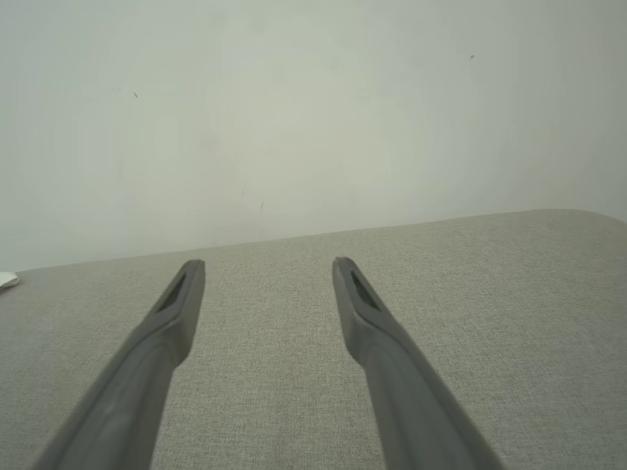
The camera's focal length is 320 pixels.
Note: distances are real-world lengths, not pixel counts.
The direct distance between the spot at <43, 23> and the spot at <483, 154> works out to 803 mm.
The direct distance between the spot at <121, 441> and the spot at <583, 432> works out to 243 mm.
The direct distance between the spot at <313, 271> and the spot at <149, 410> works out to 304 mm.
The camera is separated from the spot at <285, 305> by 314 mm.
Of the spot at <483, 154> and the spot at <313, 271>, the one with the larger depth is the spot at <483, 154>.
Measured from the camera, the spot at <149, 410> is 66 mm away.
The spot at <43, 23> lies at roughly 523 mm from the camera.
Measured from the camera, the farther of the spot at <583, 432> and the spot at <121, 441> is the spot at <583, 432>.
